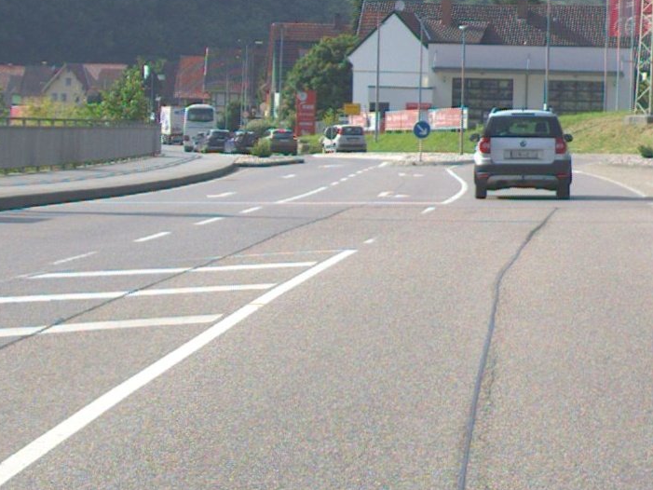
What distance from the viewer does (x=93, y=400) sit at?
15.9m

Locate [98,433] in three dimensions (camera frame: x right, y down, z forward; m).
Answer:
(-1.02, 0.84, 14.38)

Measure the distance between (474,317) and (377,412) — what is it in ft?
22.6

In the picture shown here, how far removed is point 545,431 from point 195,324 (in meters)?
6.91

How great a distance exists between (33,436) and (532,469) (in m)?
2.39

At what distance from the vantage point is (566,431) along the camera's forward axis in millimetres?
14646

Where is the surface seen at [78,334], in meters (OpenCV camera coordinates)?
(-1.57, 0.57, 20.41)

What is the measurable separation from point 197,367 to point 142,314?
439cm

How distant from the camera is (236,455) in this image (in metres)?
13.6

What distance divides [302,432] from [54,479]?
2.09m

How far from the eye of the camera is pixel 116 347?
1942 centimetres

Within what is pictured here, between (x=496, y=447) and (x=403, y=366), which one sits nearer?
(x=496, y=447)

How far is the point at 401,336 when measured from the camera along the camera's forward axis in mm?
20334

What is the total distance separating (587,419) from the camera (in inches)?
598

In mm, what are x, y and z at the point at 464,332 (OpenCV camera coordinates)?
(894, 561, 20640)

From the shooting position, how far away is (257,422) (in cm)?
1491

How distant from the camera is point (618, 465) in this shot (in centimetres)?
1331

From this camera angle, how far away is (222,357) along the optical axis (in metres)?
18.7

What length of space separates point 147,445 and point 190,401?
213 centimetres
